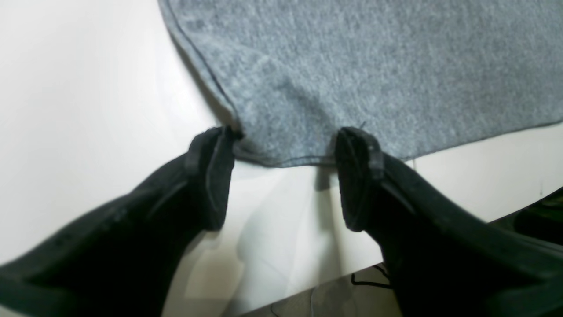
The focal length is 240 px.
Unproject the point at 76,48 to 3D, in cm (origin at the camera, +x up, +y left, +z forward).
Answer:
(4.7, 8.7, 9.8)

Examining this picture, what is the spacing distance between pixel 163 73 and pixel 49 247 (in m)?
0.081

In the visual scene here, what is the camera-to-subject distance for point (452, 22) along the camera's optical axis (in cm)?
15.0

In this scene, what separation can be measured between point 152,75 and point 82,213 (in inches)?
2.64

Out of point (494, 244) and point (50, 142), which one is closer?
point (494, 244)

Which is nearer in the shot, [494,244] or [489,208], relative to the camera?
[494,244]

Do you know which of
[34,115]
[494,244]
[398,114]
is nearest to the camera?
[494,244]

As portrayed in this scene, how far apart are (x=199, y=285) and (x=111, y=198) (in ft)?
0.187

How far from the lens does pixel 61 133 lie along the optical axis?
9.8cm

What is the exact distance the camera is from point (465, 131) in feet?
0.511

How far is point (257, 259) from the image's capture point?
123mm

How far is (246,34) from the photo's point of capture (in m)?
0.115

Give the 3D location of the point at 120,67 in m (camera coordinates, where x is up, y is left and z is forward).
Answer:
(0.040, 0.071, 0.102)

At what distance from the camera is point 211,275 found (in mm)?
117

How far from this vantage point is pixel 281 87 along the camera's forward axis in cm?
11.3

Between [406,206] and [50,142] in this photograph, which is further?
[50,142]

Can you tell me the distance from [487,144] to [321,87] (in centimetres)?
13.0

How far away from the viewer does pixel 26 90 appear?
9.4 cm

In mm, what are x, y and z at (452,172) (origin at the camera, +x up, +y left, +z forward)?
(-7, -109, 156)

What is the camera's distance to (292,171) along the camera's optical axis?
125 mm

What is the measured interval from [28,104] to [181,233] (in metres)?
0.086

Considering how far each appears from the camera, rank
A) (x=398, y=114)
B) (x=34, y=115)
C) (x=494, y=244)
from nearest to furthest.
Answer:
(x=494, y=244) < (x=34, y=115) < (x=398, y=114)

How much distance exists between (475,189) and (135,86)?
8.29 inches
